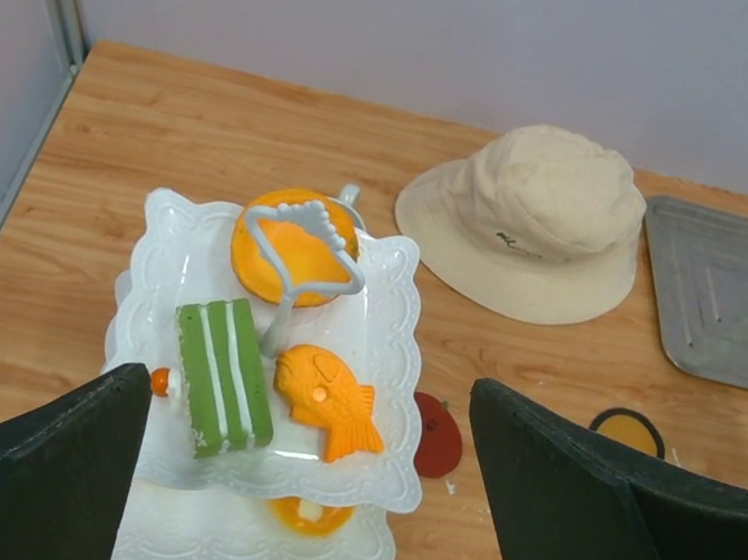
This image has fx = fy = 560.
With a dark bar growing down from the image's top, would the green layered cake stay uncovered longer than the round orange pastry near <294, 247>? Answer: yes
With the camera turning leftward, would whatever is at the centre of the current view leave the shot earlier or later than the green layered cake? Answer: earlier
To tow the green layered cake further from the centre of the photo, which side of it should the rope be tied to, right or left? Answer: left
